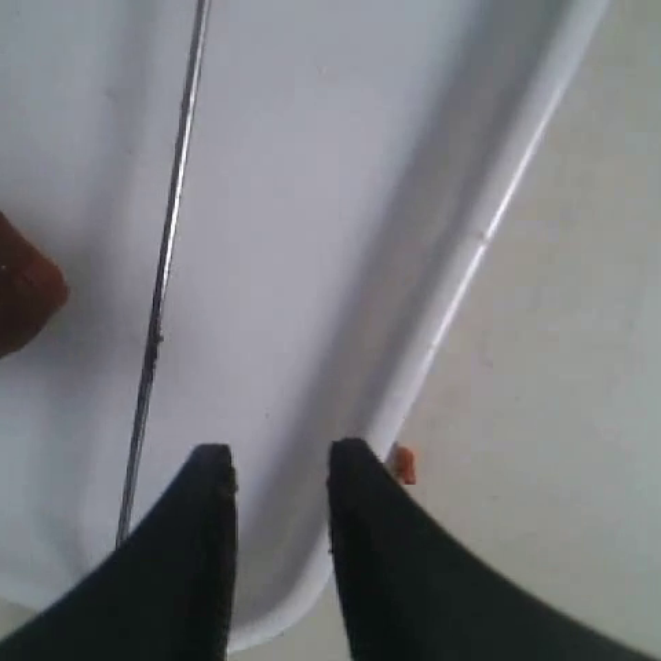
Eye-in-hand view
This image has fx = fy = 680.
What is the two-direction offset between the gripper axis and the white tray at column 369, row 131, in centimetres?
1.9 centimetres to the right / 5.8 centimetres up
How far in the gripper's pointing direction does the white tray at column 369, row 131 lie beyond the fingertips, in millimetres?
about 40 millimetres
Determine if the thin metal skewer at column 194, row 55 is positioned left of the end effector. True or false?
true
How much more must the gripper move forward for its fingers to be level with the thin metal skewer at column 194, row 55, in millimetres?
about 42 millimetres
